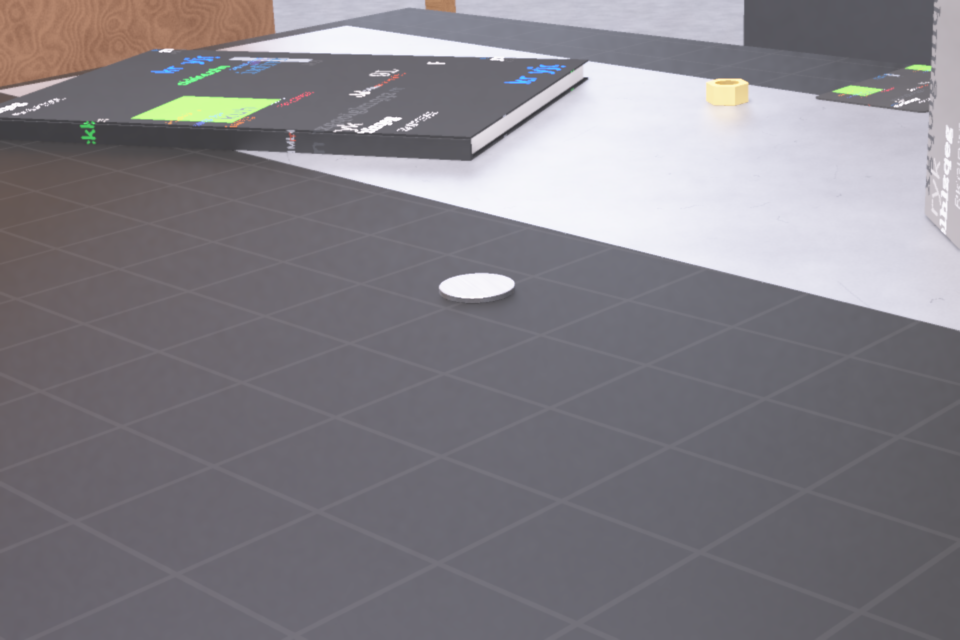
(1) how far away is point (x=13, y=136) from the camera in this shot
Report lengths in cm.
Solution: about 71.9 cm
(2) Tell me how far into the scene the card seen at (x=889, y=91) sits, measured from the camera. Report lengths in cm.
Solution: about 73.1 cm
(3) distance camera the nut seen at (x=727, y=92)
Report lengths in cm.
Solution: about 72.0 cm
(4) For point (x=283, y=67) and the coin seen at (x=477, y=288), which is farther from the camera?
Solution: point (x=283, y=67)
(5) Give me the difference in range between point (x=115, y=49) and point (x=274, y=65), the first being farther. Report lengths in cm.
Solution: about 24.7 cm
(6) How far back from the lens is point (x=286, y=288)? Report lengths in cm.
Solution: about 50.9 cm
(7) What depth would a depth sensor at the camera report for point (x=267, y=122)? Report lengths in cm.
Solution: about 68.6 cm
